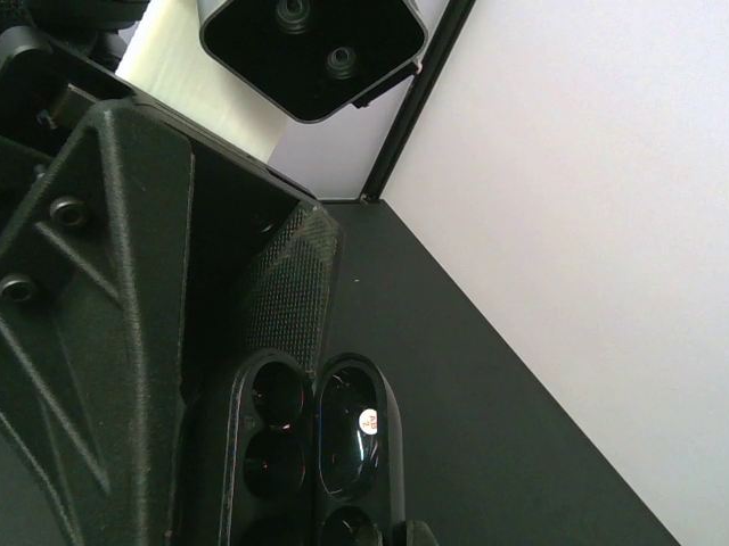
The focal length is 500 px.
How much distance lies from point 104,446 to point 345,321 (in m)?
0.59

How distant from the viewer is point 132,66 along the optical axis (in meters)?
0.12

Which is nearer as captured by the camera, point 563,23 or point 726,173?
point 726,173

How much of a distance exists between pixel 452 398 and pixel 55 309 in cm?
58.9

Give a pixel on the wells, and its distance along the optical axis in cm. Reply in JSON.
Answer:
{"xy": [275, 437], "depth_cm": 10.4}

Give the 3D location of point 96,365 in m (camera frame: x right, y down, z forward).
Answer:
(-0.051, 0.018, 0.095)

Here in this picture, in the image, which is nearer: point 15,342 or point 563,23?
point 15,342

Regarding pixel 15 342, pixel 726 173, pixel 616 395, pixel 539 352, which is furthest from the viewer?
pixel 539 352

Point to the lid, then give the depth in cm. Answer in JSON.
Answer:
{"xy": [351, 423], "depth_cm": 10.8}

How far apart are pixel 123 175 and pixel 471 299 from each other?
0.79 metres

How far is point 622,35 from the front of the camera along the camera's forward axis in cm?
61.9

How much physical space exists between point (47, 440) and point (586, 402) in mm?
741

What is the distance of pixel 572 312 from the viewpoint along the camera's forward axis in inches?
27.94

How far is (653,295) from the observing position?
2.036 ft

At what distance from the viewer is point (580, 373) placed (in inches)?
27.88

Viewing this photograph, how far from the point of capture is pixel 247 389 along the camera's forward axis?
10.1 centimetres

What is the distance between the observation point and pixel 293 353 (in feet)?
0.41

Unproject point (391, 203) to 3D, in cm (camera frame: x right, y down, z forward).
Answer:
(5.5, -14.0, 98.7)

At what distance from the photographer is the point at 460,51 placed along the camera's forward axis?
0.82 metres
